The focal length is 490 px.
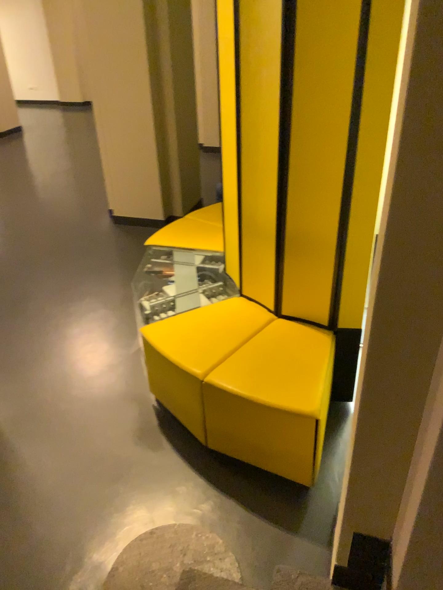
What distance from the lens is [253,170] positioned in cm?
224

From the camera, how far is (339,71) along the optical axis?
1.83 m

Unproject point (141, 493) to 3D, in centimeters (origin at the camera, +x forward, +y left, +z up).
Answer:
(218, 35, -91)

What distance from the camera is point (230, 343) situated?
2.29m

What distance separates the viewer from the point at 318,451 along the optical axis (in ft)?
7.72

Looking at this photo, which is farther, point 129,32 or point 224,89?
point 129,32

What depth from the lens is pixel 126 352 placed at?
3.07 meters

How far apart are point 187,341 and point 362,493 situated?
126 centimetres

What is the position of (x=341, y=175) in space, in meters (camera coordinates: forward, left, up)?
(2.01, -0.49, 0.46)

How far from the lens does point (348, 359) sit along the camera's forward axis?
247cm

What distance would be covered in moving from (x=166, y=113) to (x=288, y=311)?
2.71 metres

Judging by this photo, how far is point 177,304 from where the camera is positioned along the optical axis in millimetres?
2699

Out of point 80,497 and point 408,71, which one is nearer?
point 408,71

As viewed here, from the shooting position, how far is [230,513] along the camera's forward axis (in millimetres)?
2086

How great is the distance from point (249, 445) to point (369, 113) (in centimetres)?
144

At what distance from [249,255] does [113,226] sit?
8.94 ft

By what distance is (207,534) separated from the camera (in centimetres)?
187

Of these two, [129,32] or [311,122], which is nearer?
[311,122]

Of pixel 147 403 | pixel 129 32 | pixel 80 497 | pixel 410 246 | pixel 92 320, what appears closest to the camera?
pixel 410 246

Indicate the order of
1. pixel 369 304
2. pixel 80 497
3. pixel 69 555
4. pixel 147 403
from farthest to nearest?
pixel 147 403 → pixel 80 497 → pixel 69 555 → pixel 369 304

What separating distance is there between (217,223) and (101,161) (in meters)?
1.73

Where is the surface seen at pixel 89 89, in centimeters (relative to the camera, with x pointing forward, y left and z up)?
(422, 112, 170)

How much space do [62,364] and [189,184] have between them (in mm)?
2559
